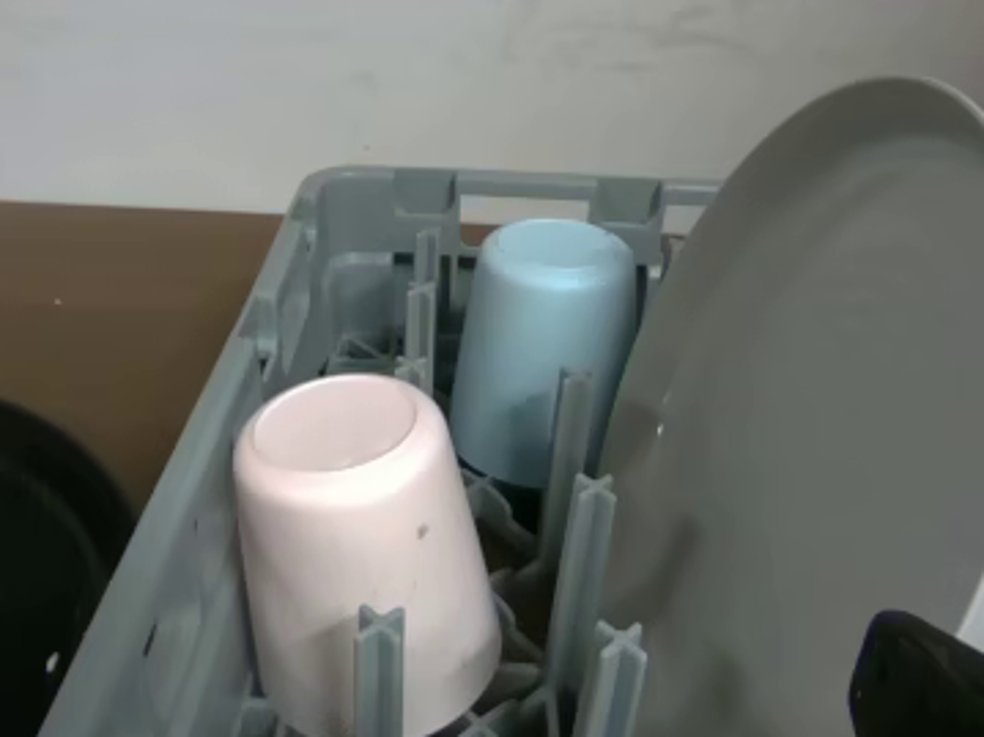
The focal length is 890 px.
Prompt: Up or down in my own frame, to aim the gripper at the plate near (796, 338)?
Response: It's down.

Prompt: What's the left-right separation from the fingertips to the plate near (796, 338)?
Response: I'd say 10.8 centimeters right.

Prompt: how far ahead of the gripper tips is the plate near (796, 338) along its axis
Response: It's 15.5 centimeters.

